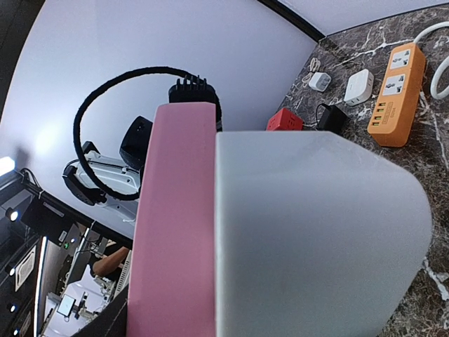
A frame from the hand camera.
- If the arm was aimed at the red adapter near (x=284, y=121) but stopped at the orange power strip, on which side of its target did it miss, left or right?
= right
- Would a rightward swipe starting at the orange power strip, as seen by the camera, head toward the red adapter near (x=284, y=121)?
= no
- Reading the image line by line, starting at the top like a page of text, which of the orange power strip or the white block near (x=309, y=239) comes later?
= the white block
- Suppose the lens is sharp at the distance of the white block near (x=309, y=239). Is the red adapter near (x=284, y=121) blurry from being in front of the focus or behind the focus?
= behind the focus
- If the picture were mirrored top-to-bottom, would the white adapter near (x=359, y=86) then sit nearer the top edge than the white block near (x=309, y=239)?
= no
